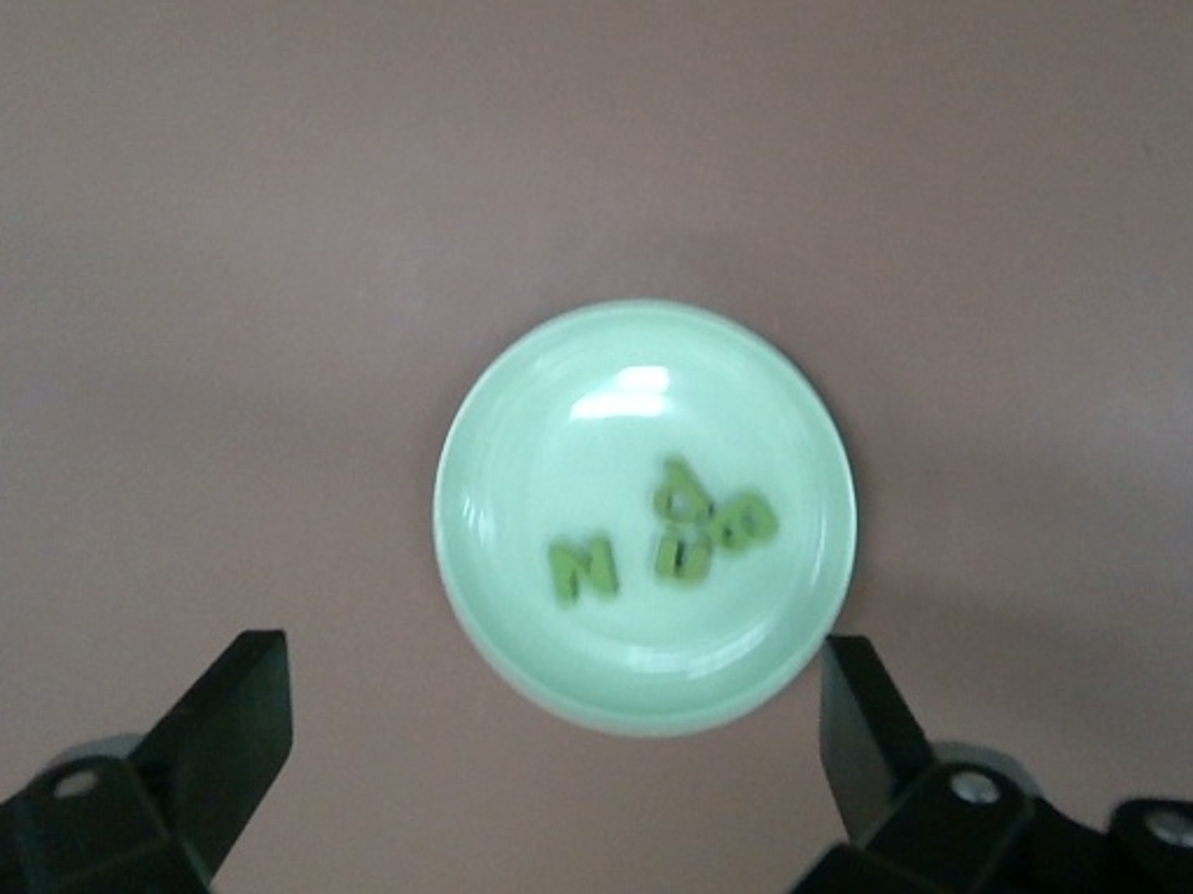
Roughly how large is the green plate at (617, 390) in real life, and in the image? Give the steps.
Real size ≈ 20.2 cm
Opposite edges: (645, 302), (645, 734)
Apparent size = 734 - 302 = 432 px
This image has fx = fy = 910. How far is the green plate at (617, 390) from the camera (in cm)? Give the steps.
Depth = focal length · real size / apparent size = 910 · 20.2 / 432 = 42.6 cm
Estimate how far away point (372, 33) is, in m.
0.477
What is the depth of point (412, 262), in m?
0.469
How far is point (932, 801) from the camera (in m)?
0.102
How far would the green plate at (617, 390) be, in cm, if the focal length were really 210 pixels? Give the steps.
Depth = focal length · real size / apparent size = 210 · 20.2 / 432 = 9.8 cm
